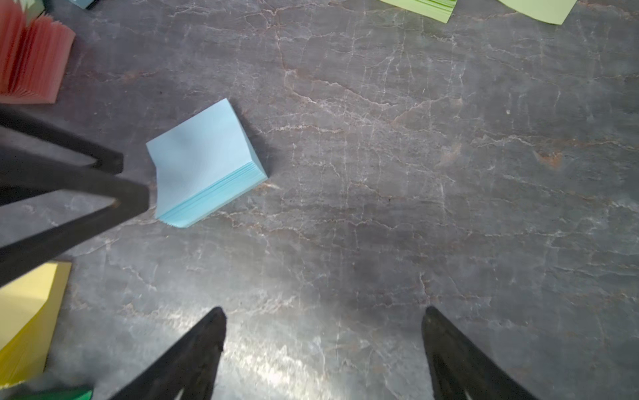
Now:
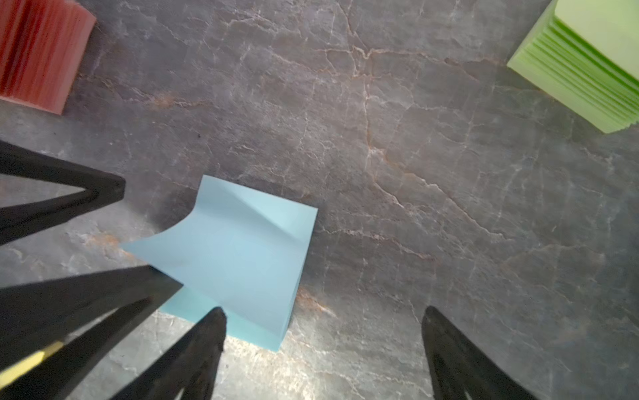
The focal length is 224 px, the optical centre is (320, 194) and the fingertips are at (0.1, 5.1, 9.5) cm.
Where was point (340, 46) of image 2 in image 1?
[255, 11]
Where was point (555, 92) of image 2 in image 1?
[405, 5]
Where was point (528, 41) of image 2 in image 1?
out of view
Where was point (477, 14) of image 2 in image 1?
out of view
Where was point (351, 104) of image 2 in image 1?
[268, 46]
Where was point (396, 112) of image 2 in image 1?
[300, 43]
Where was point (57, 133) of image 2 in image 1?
[52, 116]
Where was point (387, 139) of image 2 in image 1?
[297, 62]
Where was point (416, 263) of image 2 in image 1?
[331, 137]
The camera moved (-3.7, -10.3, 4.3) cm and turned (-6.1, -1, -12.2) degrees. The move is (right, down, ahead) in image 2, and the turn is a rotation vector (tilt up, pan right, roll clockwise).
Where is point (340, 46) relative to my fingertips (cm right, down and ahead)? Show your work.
In image 1: (255, 11)
Lens distortion: small, but non-square pixels can throw off triangulation
Estimated depth ≈ 16.2 cm
Right of the camera ≈ 1.4 cm
Down from the camera ≈ -10.0 cm
From the fingertips = (right, down, depth) − fingertips = (1.4, -10.0, 16.2) − (0.1, 5.1, 9.5) = (1.3, -15.1, 6.7) cm
Between the fingers? no
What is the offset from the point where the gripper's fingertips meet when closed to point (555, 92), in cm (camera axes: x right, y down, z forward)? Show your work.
In image 1: (405, 5)
Lens distortion: small, but non-square pixels can throw off triangulation
Estimated depth ≈ 14.6 cm
Right of the camera ≈ 15.4 cm
Down from the camera ≈ -6.2 cm
From the fingertips = (right, down, depth) − fingertips = (15.4, -6.2, 14.6) − (0.1, 5.1, 9.5) = (15.3, -11.3, 5.1) cm
Between the fingers? no
